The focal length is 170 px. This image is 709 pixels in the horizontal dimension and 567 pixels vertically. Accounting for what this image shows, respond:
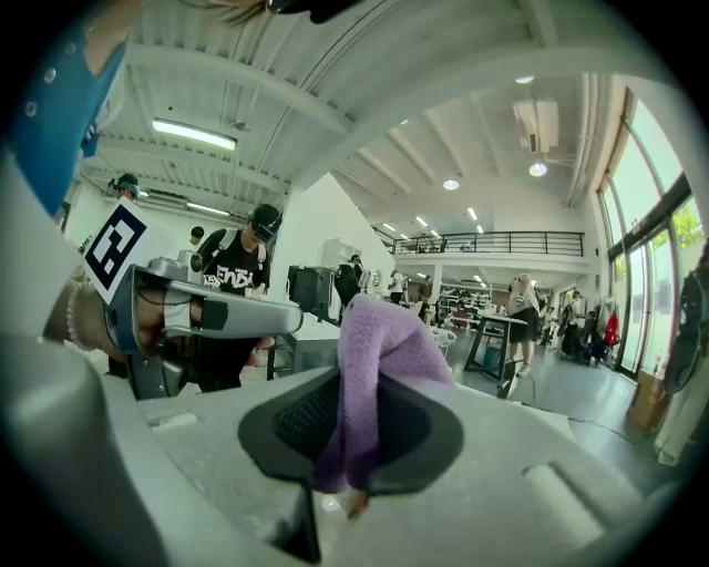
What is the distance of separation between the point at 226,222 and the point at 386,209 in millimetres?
6652

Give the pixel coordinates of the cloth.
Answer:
(377, 364)

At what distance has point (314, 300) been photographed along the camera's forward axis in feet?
8.188

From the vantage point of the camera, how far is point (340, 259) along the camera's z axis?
4.004 metres

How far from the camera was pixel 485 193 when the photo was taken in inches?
192.40

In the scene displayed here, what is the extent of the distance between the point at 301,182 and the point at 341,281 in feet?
6.067

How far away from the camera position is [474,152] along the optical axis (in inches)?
159.54

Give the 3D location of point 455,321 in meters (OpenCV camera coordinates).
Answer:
(3.956, 1.498, 6.039)

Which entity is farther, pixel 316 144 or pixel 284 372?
pixel 316 144

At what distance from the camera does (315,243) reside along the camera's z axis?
3562mm

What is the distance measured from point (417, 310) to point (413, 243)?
679.1 centimetres

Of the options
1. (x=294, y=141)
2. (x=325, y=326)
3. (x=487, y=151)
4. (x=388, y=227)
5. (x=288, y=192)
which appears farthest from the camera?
(x=388, y=227)

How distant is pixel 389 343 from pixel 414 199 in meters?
8.248

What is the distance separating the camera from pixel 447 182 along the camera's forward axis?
5.054 meters

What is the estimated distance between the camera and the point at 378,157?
5.560 meters

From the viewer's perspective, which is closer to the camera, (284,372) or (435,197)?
(284,372)

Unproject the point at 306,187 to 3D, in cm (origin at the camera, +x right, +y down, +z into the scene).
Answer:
(-86.3, -165.6, 257.2)

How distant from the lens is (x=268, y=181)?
2616 mm
